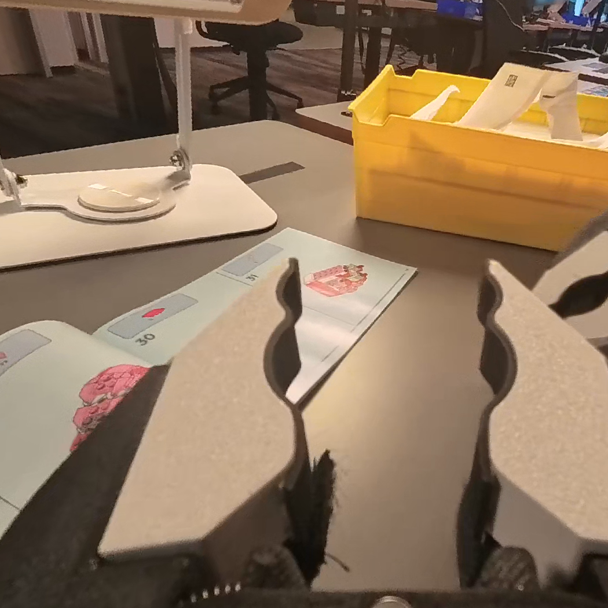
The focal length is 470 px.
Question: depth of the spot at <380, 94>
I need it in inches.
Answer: 19.3in.

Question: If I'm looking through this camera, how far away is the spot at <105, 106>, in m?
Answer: 3.184m.

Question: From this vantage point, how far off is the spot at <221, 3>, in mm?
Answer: 379mm.

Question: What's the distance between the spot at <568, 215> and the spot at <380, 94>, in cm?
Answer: 23.6cm.

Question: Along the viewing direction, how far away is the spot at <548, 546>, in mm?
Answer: 60mm.

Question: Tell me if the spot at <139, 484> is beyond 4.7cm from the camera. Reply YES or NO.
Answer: YES.

